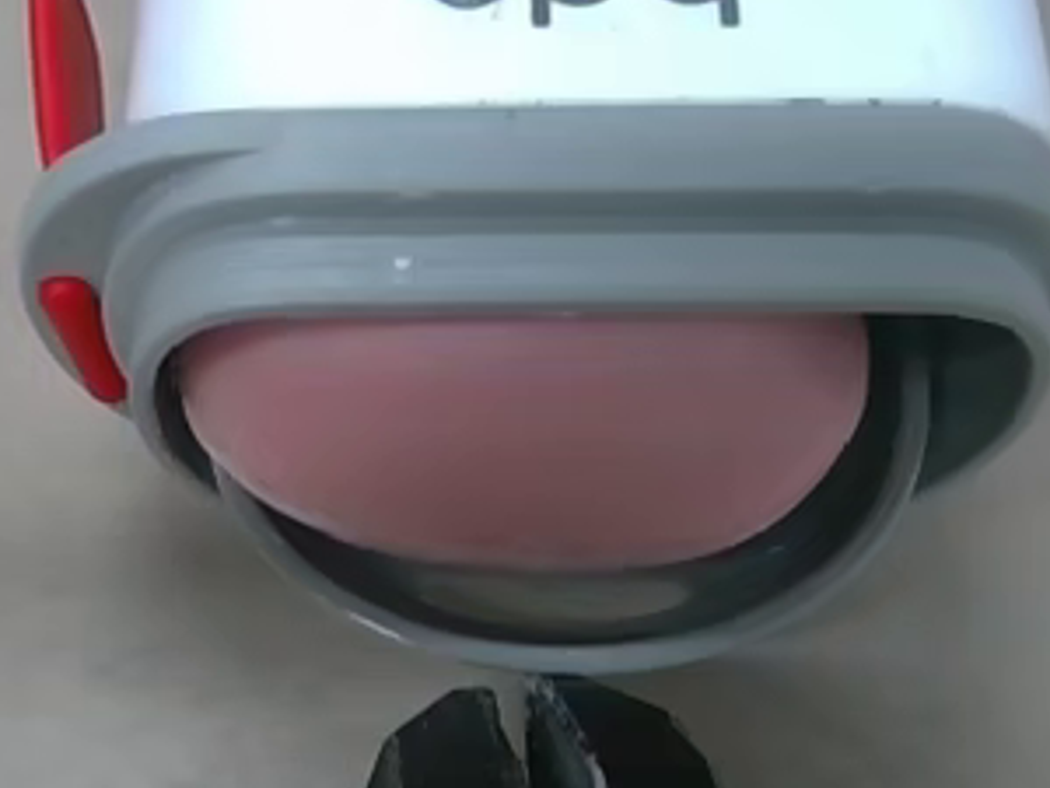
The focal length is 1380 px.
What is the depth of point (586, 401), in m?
0.081
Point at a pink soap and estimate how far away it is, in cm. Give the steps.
Location: (488, 443)
Edges: (208, 448), (849, 440)
Apparent size = sqrt((849 - 208)**2 + (448 - 440)**2) = 641 px
Real size ~ 3.9 cm
Distance = focal length * real size / apparent size = 1380 * 3.9 / 641 = 8.4 cm
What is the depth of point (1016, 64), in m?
0.084
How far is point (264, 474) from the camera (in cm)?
8.4
